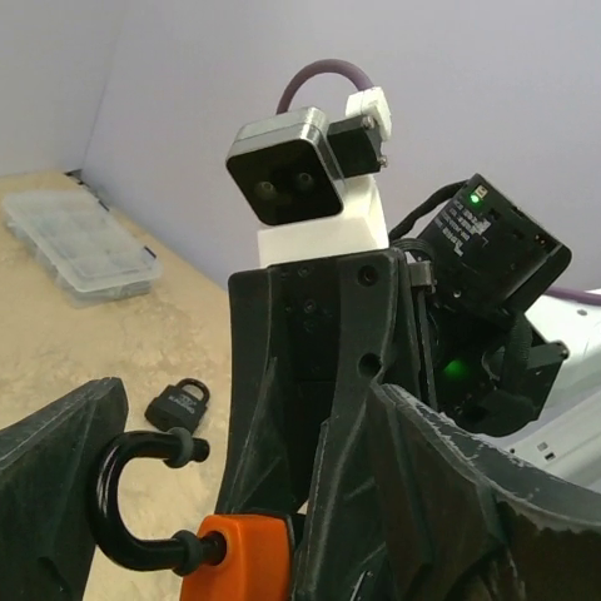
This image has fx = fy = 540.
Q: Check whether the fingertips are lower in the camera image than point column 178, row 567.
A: no
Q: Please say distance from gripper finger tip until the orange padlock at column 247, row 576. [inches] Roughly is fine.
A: 2
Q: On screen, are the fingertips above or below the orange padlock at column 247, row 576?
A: above
